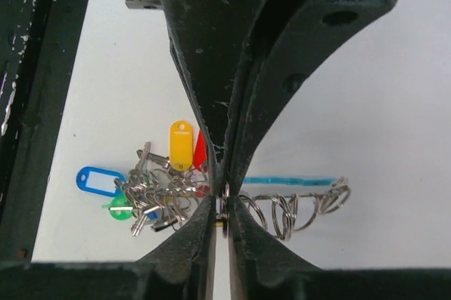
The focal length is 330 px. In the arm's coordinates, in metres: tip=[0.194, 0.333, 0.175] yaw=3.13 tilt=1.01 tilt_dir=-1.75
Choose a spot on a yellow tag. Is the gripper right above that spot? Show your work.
Yellow tag: at (181, 143)
Spot straight below the gripper: (179, 199)
Offset right in the image ≈ 0.003 m
Offset up in the image ≈ 0.054 m
Image right, in the arm's axes = (cos(yaw), sin(yaw)) = (cos(3.13), sin(3.13)) = (-1.000, 0.012)
Image up, in the arm's axes = (-sin(yaw), cos(yaw)) = (-0.012, -1.000)
Move = offset right * image right + offset up * image up = 0.003 * (-1.000, 0.012) + 0.054 * (-0.012, -1.000) = (-0.004, -0.054) m
Target = tip + move = (0.194, 0.333) + (-0.004, -0.054) = (0.190, 0.279) m
Distance to move = sqrt((-0.004)^2 + (-0.054)^2) = 0.054 m
Lined up (within 0.02 m)? 0.054 >= 0.02, so no
